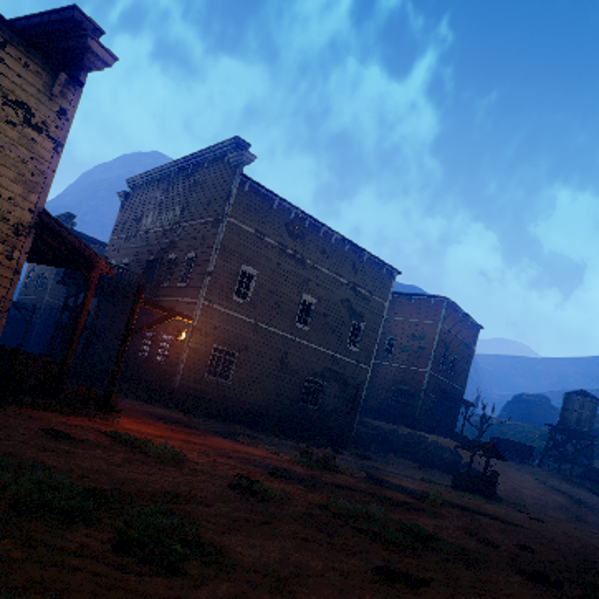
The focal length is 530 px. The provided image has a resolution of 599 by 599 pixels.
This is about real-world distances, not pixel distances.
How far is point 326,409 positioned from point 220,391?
7.05m

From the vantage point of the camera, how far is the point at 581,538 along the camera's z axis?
1483cm

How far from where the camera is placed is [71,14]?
12.9 m

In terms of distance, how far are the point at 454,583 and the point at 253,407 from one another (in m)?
20.4

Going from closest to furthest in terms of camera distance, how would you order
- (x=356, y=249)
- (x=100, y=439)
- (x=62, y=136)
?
(x=100, y=439) < (x=62, y=136) < (x=356, y=249)

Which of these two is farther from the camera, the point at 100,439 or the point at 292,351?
the point at 292,351

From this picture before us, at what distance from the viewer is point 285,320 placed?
2687cm

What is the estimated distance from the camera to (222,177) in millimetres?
26036

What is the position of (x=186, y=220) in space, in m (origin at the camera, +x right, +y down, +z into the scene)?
(-5.79, -3.88, 27.53)

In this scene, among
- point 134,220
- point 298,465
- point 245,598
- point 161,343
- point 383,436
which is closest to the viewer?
point 245,598

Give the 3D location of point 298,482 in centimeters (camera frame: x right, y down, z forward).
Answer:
(-2, 384, 1072)

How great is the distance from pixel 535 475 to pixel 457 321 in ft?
47.0

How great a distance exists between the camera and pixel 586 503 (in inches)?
1205

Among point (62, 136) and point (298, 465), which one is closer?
point (62, 136)

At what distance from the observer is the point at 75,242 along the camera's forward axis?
41.6ft

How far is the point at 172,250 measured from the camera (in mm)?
27508

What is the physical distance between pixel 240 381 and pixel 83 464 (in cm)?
1859

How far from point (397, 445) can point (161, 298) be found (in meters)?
18.4

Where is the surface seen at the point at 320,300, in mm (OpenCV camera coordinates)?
(1083, 142, 28384)

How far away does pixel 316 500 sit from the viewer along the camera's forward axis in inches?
355

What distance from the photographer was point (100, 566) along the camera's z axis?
343cm

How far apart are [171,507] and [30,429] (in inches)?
151

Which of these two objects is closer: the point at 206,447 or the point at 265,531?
the point at 265,531
